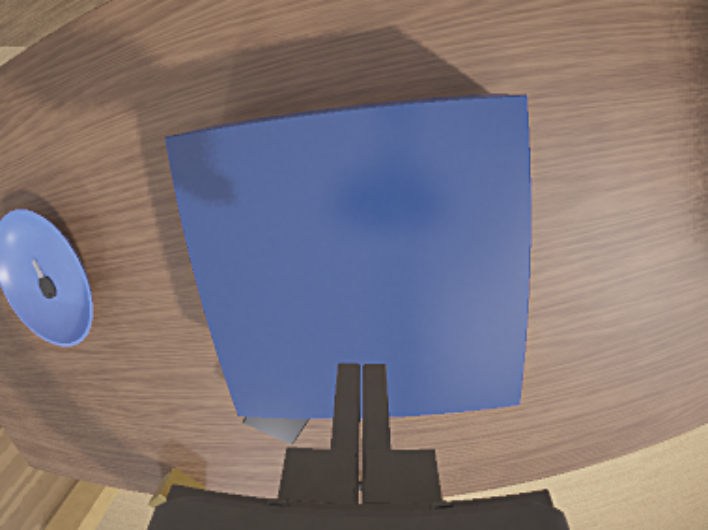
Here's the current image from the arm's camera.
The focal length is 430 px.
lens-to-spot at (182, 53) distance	10.1 inches
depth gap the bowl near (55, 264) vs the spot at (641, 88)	4.0 inches
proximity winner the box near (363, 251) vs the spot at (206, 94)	the box near (363, 251)
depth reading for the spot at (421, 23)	9.3 inches
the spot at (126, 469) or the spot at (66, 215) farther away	the spot at (126, 469)
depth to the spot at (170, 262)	12.7 inches
